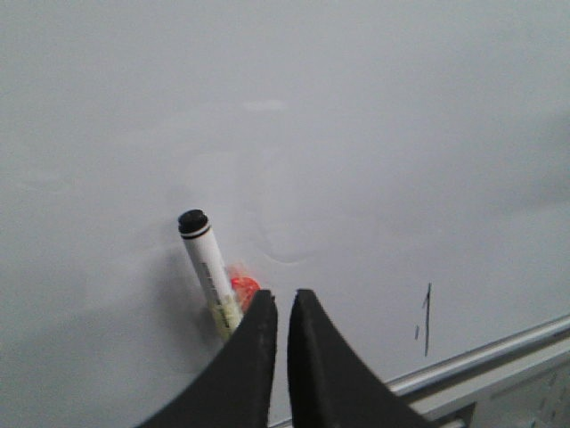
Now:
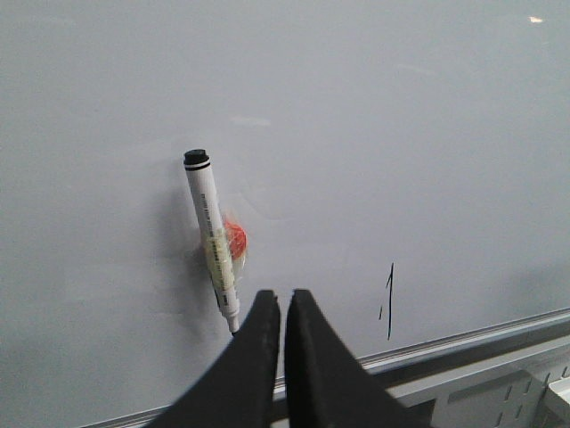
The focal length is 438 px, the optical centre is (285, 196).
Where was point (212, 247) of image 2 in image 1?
[220, 315]
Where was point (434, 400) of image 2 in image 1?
[474, 403]
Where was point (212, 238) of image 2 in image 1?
[219, 306]
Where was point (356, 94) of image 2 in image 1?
[382, 110]
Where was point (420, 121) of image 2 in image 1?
[461, 129]
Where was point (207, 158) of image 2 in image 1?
[205, 221]
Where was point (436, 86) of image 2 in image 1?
[481, 84]
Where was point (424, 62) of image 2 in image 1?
[466, 60]
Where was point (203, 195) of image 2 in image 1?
[205, 264]
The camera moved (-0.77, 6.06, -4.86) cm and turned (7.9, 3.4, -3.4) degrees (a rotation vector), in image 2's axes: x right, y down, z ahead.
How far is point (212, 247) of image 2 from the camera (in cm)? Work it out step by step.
Same point in image 1: (220, 315)
Lens distortion: small
Corrected for the turn = (220, 315) rotated by (-7.9, -3.4, 3.4) degrees = (180, 379)
Parallax in y = 379 - 247 = 132 px
Pixels from centre = 379 - 196 = 183 px
Depth = (focal length * move down - pixels from centre * move ahead) / parallax = (438 * 6.06 - 183 * (-4.86)) / 132 = (2654.28 - (-889.38)) / 132 = 3543.66 / 132 = 26.8 cm
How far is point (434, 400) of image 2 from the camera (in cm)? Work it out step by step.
Same point in image 1: (474, 403)
Lens distortion: small
Corrected for the turn = (474, 403) rotated by (-7.9, -3.4, 3.4) degrees = (443, 487)
Parallax in y = 487 - 400 = 87 px
Pixels from centre = 487 - 196 = 291 px
Depth = (focal length * move down - pixels from centre * move ahead) / parallax = (438 * 6.06 - 291 * (-4.86)) / 87 = (2654.28 - (-1414.26)) / 87 = 4068.54 / 87 = 46.8 cm
